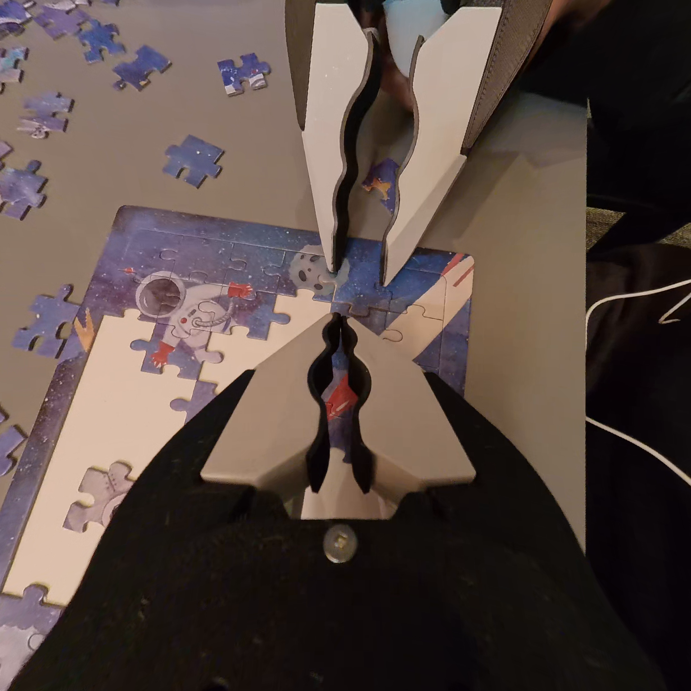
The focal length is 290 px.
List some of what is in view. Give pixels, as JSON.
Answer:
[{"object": "white cable", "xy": [634, 295]}]

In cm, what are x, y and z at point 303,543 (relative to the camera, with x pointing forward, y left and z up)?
(5.0, 0.7, -3.4)

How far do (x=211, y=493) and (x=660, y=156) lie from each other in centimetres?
32.2

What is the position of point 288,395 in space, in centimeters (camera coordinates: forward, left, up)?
(8.6, 1.7, -1.5)

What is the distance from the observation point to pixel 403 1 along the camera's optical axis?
4.41 inches

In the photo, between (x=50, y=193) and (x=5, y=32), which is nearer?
(x=50, y=193)

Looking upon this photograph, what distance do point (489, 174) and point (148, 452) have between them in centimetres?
25.1

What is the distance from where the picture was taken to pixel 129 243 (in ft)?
0.564

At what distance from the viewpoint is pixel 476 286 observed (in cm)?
16.5

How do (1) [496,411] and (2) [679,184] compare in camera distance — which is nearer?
(1) [496,411]

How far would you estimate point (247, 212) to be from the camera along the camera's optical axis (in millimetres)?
176

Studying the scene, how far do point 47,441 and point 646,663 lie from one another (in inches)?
8.68

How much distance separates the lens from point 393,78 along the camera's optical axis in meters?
0.147

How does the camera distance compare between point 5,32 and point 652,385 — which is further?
point 5,32

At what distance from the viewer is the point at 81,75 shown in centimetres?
20.1

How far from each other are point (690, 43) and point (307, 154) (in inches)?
7.87

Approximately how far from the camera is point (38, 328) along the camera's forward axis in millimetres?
161

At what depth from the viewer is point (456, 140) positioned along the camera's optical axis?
0.113m
